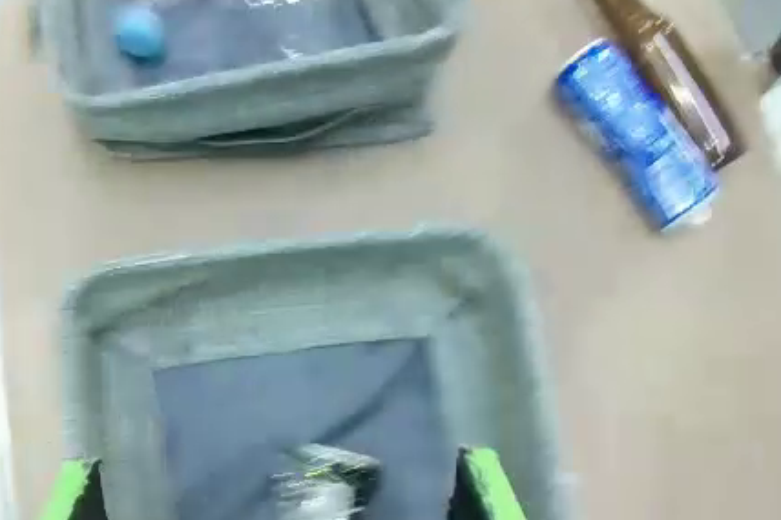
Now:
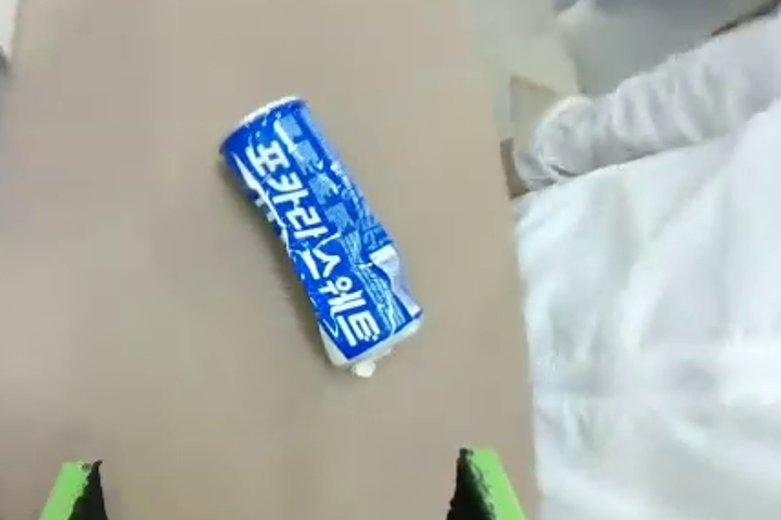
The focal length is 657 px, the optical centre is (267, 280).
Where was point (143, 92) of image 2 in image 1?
[519, 27]
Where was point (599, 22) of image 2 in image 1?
out of view
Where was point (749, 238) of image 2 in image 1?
out of view
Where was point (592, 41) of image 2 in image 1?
out of view
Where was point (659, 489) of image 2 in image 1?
out of view
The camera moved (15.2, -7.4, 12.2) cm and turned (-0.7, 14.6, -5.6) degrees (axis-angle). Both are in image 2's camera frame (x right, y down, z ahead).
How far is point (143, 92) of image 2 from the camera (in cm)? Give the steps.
Same point in image 1: (519, 27)
Lens distortion: too large to triangulate
Depth by eye ≈ 33.6 cm
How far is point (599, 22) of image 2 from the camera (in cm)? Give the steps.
Same point in image 1: out of view, so can't triangulate
Depth by eye ≈ 167.4 cm
